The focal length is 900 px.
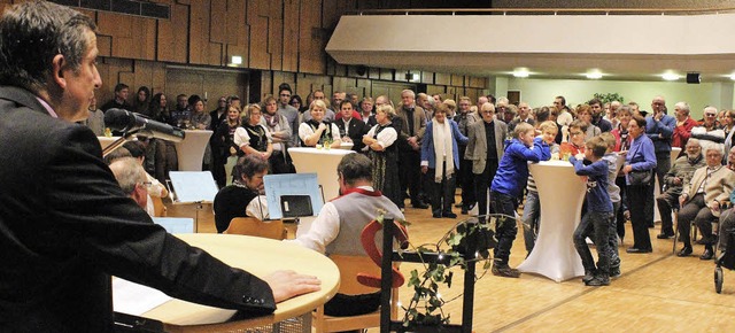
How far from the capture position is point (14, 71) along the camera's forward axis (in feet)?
4.71

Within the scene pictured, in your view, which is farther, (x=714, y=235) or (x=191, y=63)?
(x=191, y=63)

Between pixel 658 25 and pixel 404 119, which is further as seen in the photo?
pixel 658 25

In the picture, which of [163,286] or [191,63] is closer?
[163,286]

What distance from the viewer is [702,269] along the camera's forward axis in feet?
26.3

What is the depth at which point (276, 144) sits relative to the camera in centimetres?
1012

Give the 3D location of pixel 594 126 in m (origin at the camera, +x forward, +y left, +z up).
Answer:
(10.06, -2.53, 0.44)

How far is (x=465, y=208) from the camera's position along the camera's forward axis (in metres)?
11.5

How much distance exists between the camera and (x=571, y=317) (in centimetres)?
598

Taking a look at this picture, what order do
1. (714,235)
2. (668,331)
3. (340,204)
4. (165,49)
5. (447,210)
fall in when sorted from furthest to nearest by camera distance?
(165,49)
(447,210)
(714,235)
(668,331)
(340,204)

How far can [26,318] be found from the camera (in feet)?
4.53

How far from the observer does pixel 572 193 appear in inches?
280

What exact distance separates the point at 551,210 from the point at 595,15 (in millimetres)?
8753

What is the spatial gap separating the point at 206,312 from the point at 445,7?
1920cm

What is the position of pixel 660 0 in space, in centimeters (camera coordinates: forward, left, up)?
(1867, -606, 343)

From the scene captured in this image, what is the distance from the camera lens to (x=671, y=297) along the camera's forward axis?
672cm

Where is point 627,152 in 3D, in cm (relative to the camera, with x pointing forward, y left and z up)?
(890, -256, 14)

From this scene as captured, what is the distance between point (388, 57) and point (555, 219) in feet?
31.3

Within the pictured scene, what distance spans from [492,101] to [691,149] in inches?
198

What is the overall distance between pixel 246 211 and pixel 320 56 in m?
11.4

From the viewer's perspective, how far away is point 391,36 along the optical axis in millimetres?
16125

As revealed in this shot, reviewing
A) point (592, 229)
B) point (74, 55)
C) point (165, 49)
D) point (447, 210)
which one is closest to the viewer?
point (74, 55)

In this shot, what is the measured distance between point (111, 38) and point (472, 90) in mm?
11469
